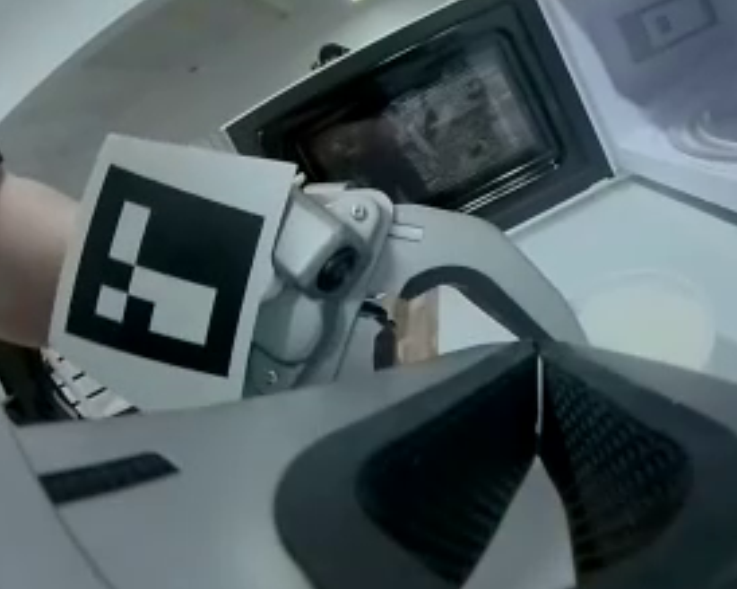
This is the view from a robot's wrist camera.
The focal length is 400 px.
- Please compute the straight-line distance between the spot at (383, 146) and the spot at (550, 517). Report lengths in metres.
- approx 0.357 metres
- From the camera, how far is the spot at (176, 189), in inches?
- I'd estimate 5.2 inches.
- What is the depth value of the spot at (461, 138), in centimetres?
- Estimated at 39.3 centimetres.
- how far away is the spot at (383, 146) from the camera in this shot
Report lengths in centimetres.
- Maybe 41.8 centimetres.
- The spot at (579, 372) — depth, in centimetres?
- 9.2 centimetres from the camera.
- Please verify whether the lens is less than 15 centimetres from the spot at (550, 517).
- No.
